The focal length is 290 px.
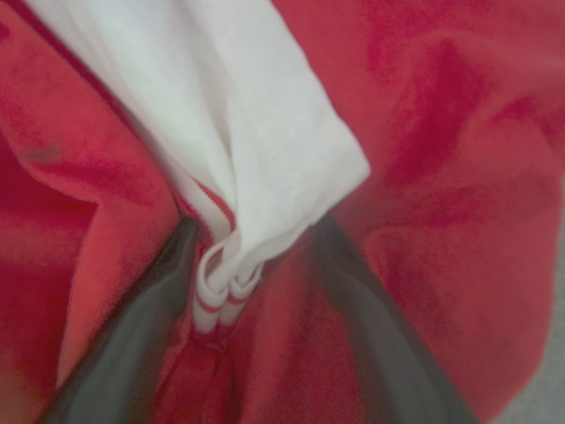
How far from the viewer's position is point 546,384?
9.3 cm

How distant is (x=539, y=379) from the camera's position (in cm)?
9.2

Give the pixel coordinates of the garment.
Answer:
(455, 176)

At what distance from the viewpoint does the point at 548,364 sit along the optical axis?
9.1cm

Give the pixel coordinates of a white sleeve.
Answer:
(249, 118)

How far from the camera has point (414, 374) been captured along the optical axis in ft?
0.190
